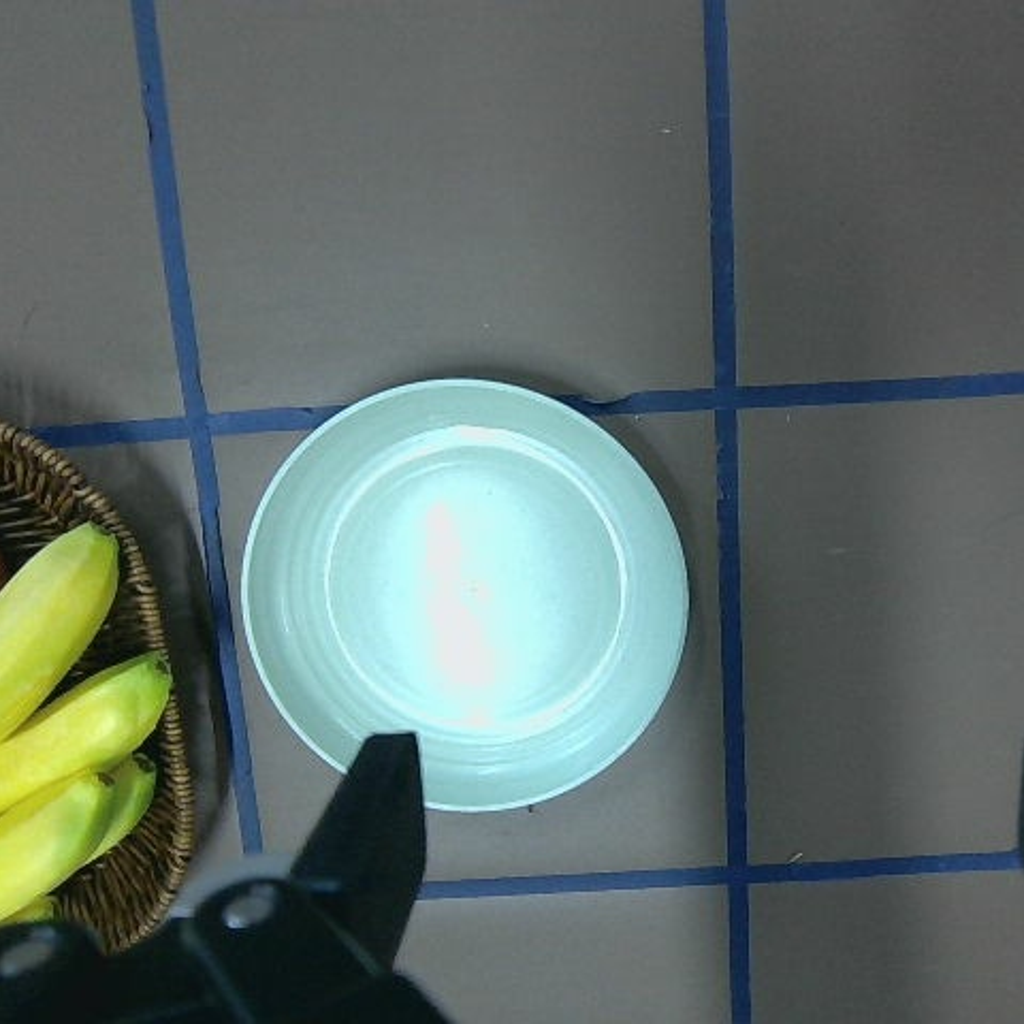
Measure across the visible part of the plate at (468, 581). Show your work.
Actual size ≈ 19.5 cm
Opposite edges: (259, 510), (673, 675)
Apparent size = √((673 - 259)² + (675 - 510)²) = 446 px
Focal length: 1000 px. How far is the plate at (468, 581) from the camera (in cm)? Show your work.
Depth = focal length × actual size / apparent size = 1000 × 19.5 / 446 = 43.7 cm
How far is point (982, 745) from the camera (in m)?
0.49
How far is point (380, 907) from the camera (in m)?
0.12
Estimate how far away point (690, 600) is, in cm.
46.7
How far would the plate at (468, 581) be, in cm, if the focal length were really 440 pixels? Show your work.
Depth = focal length × actual size / apparent size = 440 × 19.5 / 446 = 19.2 cm
